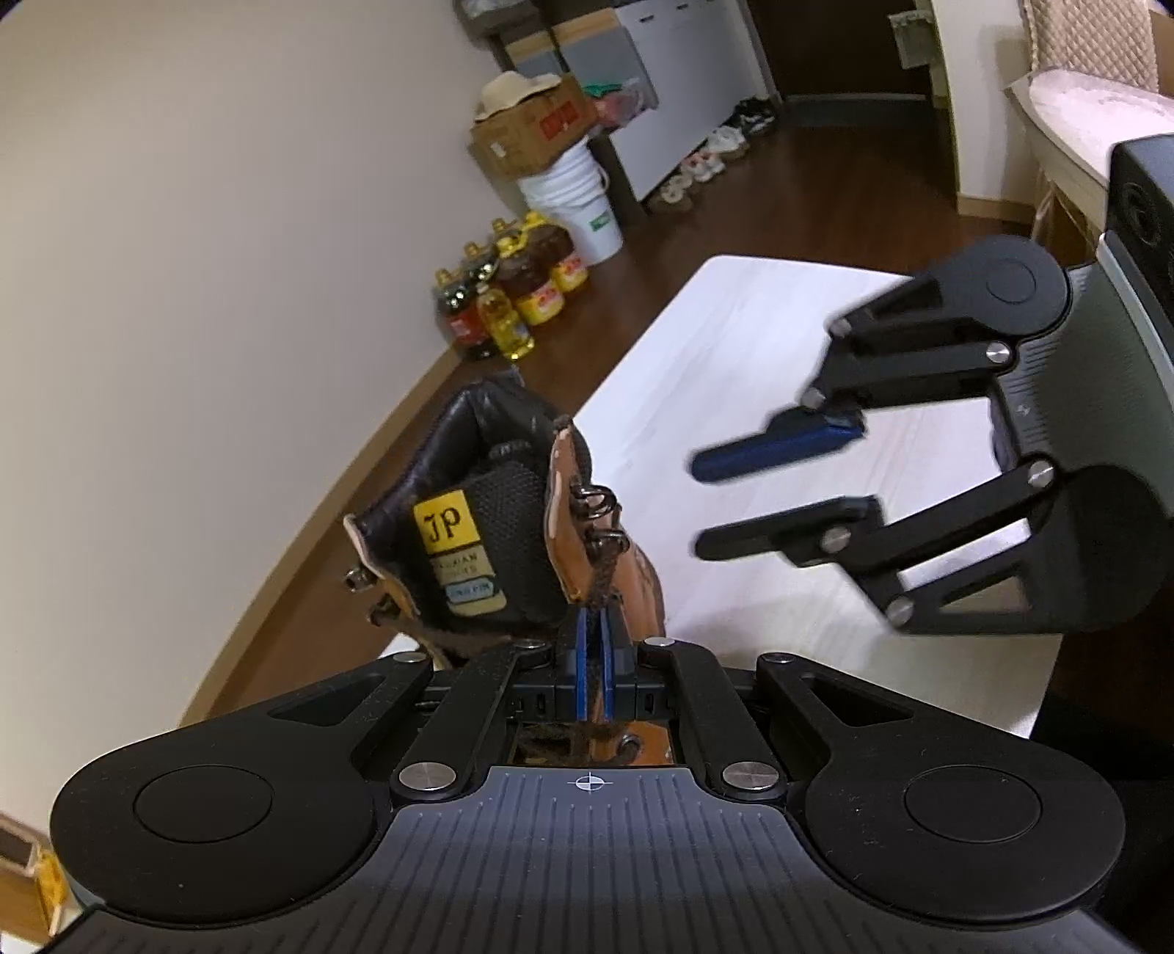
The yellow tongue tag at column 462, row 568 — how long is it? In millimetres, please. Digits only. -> 41
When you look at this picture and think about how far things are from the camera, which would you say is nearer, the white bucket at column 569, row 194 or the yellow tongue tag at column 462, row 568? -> yellow tongue tag
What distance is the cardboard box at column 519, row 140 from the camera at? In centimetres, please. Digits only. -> 175
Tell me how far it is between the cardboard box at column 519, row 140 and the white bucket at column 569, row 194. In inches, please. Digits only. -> 12
